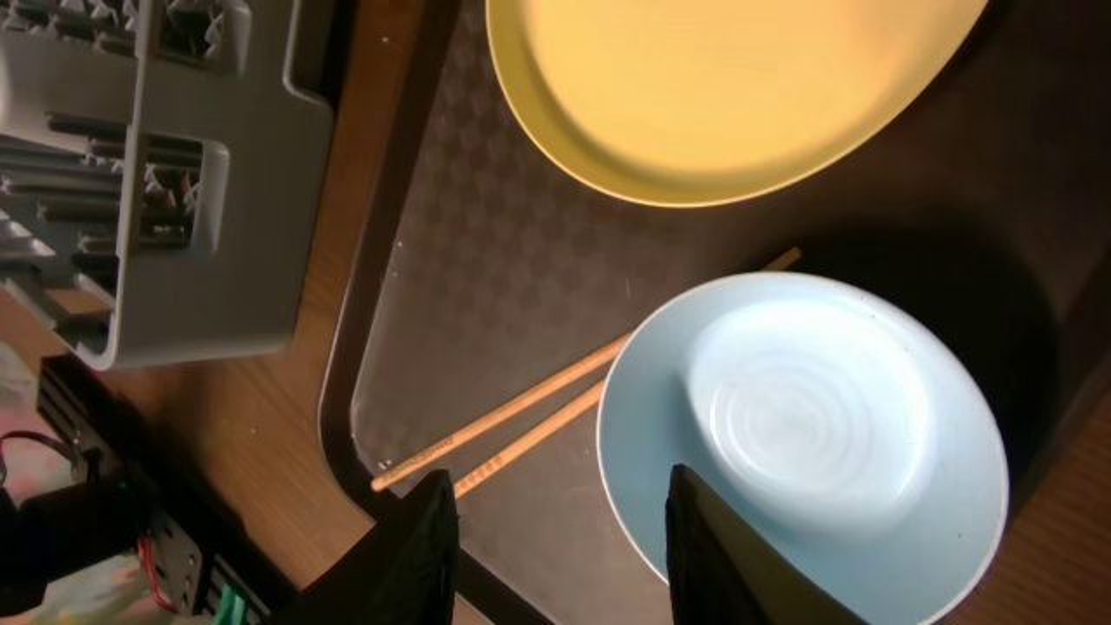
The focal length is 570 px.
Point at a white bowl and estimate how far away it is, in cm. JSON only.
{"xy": [785, 388], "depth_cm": 21.4}
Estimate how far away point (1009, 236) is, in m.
0.180
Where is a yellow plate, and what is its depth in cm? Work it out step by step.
Pixel: (691, 101)
Edge pixels: (509, 103), (908, 103)
Size in the image = 908 - 509 = 399 px
Physical size: about 15.2 cm
Distance = focal length * physical size / size in the image = 570 * 15.2 / 399 = 21.7 cm
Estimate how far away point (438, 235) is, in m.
0.296
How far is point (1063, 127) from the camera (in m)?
0.171
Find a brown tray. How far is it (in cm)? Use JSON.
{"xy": [514, 268], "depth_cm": 27.5}
